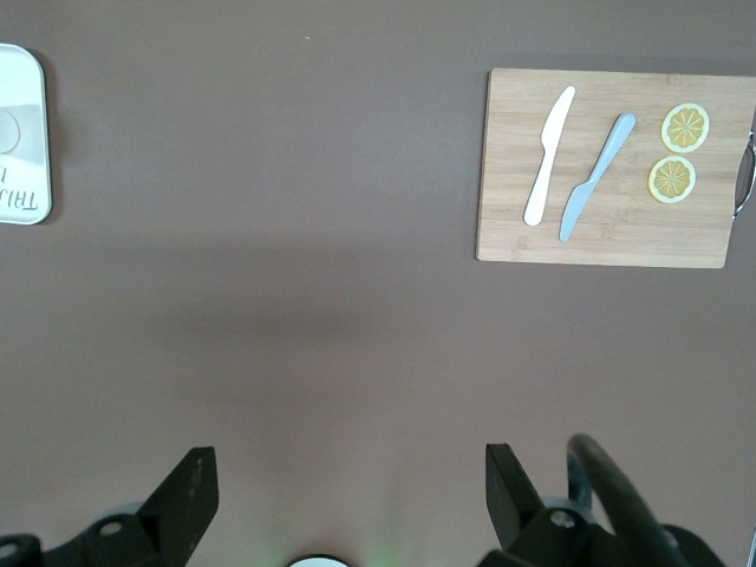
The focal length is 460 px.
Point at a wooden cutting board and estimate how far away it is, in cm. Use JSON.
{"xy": [623, 229], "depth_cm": 59.3}
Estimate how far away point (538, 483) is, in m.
0.675
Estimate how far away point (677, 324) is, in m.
0.626
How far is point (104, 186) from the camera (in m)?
0.600
